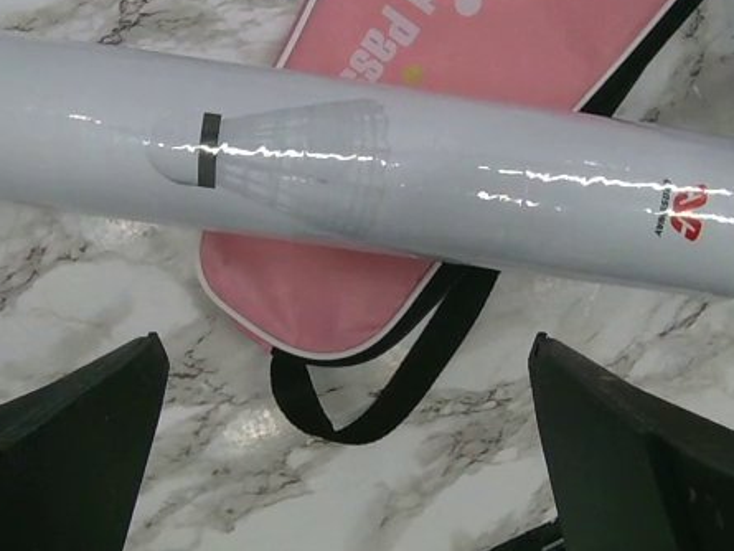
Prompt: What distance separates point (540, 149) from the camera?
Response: 9.0 in

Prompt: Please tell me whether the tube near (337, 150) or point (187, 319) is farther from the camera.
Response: point (187, 319)

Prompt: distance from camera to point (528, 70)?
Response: 11.4 in

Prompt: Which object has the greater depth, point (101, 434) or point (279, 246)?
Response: point (279, 246)

